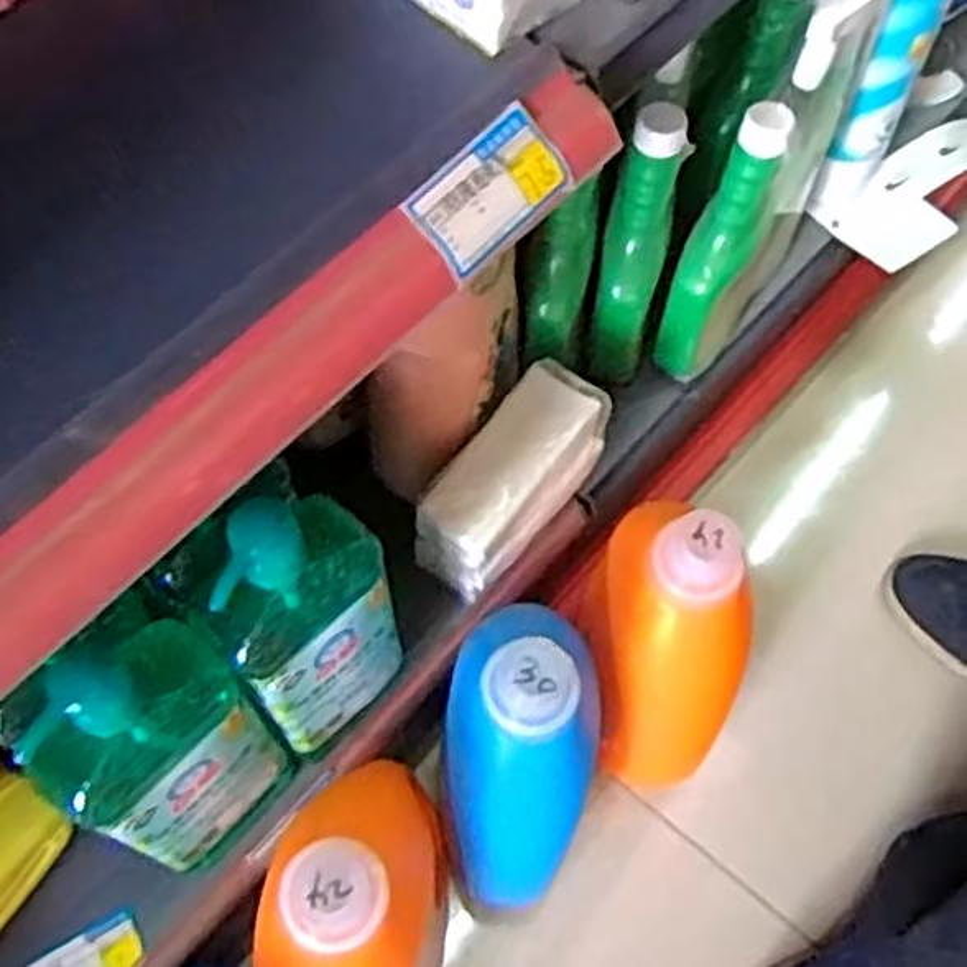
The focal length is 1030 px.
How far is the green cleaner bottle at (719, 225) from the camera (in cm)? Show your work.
Edge pixels: (767, 100), (678, 381)
Physical span ~ 20.9 cm
Apparent span = sqrt((767 - 678)**2 + (381 - 100)**2) = 295 px
Depth = focal length * physical span / apparent span = 1030 * 20.9 / 295 = 73.0 cm
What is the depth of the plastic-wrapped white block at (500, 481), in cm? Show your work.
Edge pixels: (591, 384), (432, 573)
Physical span ~ 16.8 cm
Apparent span = sqrt((591 - 432)**2 + (573 - 384)**2) = 247 px
Depth = focal length * physical span / apparent span = 1030 * 16.8 / 247 = 70.1 cm
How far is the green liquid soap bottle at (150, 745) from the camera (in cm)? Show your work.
Edge pixels: (61, 656), (235, 830)
Physical span ~ 12.9 cm
Apparent span = sqrt((235 - 61)**2 + (830 - 656)**2) = 246 px
Depth = focal length * physical span / apparent span = 1030 * 12.9 / 246 = 54.0 cm
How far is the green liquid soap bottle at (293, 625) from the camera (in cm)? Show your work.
Edge pixels: (309, 494), (308, 756)
Physical span ~ 14.2 cm
Apparent span = sqrt((309 - 308)**2 + (756 - 494)**2) = 262 px
Depth = focal length * physical span / apparent span = 1030 * 14.2 / 262 = 55.8 cm
